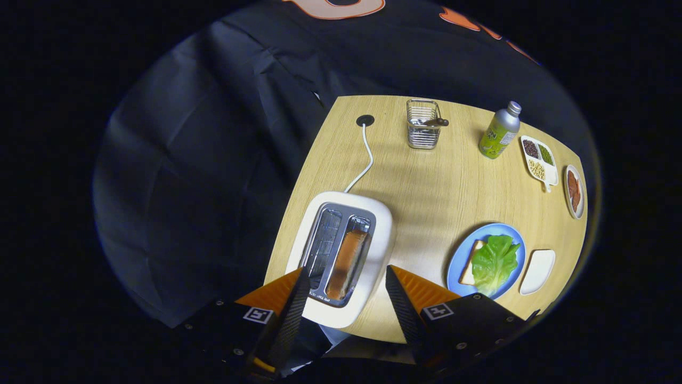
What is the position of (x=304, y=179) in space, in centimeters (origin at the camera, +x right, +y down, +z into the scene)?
(-12.1, -6.6, 49.6)

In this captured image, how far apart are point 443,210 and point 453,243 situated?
0.286ft

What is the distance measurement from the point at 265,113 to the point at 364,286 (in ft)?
2.692

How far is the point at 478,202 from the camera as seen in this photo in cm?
31.5

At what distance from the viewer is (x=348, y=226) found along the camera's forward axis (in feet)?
0.761

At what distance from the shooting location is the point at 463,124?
383mm

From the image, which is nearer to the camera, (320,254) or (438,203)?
(320,254)

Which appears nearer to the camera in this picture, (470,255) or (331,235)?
(331,235)

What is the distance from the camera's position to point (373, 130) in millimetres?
470

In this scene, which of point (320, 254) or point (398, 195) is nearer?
point (320, 254)

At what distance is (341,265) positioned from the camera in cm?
19.5

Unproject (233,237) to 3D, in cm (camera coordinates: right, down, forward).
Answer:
(-44.7, 17.5, 57.7)

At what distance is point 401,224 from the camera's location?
366 millimetres

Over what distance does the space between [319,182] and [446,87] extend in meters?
0.593

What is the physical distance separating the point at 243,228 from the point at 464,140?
0.845m

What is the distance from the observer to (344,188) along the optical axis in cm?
44.2

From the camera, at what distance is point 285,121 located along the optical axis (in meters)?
0.721
